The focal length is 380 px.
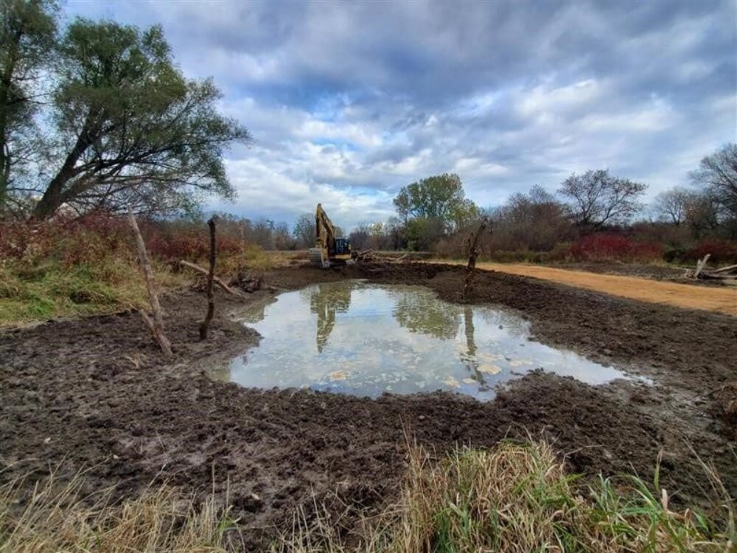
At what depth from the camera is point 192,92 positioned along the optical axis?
55.0 feet

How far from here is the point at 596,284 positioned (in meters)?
13.3

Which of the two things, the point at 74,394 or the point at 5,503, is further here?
the point at 74,394

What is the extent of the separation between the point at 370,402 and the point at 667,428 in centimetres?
318

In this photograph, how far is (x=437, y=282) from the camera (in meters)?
17.7

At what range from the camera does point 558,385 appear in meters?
5.16

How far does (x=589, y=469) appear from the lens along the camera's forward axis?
3.15 metres

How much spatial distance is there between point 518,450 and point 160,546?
6.94 ft

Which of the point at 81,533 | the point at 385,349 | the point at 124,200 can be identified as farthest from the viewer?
the point at 124,200

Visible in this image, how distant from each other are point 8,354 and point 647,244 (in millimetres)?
29874

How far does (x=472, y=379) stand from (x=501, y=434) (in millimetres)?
1933

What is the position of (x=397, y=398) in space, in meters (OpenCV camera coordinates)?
(0.36, 1.53, 4.70)

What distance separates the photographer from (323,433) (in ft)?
12.1

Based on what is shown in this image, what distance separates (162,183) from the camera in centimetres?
1605

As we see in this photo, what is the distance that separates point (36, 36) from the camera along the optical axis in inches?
527

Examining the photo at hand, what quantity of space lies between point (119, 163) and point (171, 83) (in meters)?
4.00

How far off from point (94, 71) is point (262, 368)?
1604 cm

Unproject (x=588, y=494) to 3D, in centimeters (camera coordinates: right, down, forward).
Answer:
(147, 145, 250)

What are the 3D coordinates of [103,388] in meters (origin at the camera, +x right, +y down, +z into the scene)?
(-3.24, 1.36, 4.58)

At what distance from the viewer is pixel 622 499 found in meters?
2.49

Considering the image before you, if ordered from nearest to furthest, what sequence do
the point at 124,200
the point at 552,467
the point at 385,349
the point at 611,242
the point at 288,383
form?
1. the point at 552,467
2. the point at 288,383
3. the point at 385,349
4. the point at 124,200
5. the point at 611,242

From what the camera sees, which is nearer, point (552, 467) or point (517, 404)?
point (552, 467)

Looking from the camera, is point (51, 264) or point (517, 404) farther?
point (51, 264)
